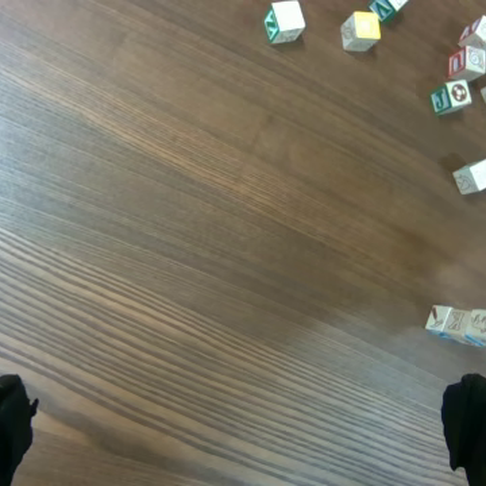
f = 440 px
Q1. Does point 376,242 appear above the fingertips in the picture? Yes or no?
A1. Yes.

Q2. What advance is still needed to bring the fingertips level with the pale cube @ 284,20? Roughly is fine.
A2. 0.44 metres along the approach axis.

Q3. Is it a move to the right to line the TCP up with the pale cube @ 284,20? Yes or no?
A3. Yes.

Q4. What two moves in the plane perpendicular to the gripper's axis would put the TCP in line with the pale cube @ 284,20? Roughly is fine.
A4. You'd move 0.04 metres to the right and 0.08 metres up.

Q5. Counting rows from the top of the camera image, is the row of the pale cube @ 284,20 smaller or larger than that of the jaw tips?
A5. The row number is smaller for the pale cube @ 284,20.

